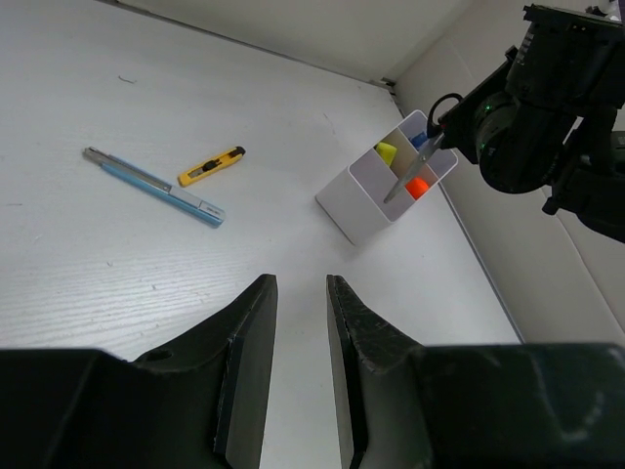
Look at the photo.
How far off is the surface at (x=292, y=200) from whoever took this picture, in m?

About 0.496 metres.

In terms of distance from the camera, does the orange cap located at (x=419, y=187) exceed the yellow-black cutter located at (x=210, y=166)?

Yep.

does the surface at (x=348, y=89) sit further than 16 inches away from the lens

Yep.

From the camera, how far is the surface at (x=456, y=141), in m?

About 0.386 metres.

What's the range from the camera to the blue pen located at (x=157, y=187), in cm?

About 37.6 centimetres.

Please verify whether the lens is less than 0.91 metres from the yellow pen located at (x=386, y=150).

Yep.

